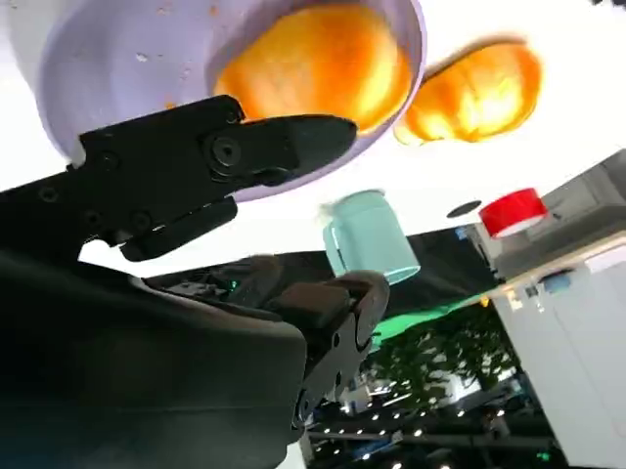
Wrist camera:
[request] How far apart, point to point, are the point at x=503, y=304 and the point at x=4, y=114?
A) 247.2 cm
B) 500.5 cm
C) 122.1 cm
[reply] A
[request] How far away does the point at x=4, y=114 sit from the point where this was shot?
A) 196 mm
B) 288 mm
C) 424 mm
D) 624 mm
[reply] A
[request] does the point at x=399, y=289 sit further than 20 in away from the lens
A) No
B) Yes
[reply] B
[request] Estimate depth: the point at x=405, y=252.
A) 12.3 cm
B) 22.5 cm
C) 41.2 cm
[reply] C
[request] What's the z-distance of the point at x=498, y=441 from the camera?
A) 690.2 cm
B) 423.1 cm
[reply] B
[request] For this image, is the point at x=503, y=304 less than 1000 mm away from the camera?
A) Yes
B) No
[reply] B
